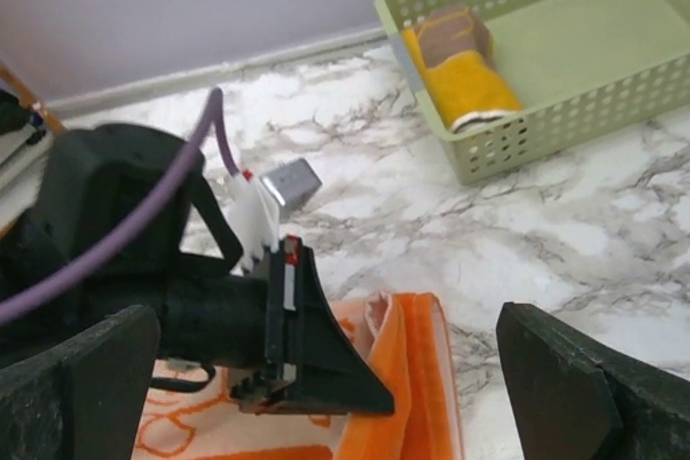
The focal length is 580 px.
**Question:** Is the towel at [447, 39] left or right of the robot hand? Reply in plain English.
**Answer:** With the gripper as reference, the towel at [447, 39] sits to the right.

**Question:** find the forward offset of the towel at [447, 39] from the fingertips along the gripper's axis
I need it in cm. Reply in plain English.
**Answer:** The towel at [447, 39] lies ahead of the gripper tips, along the gripper axis, by 40.1 cm.

